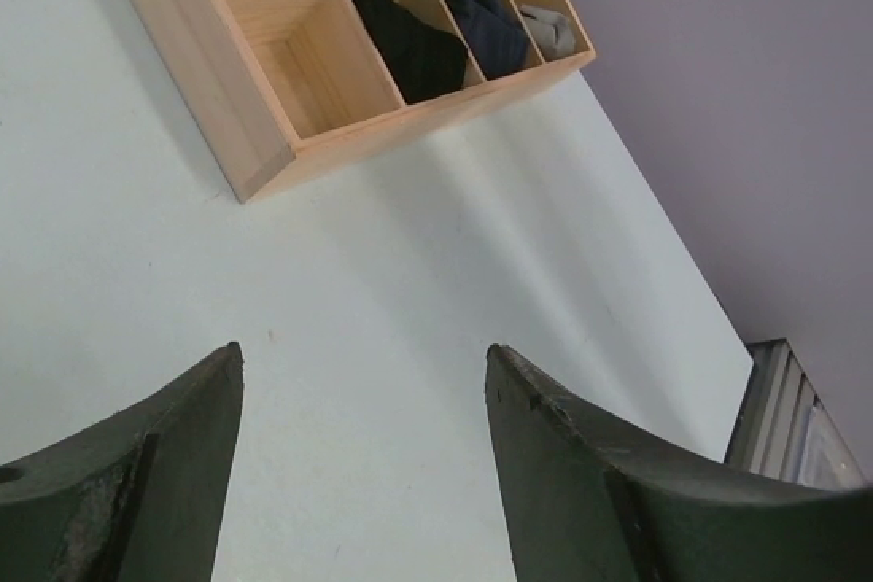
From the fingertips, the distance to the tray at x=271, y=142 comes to 5.9 in.
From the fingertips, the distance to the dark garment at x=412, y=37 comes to 9.6 in.
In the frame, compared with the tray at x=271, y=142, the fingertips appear lower.
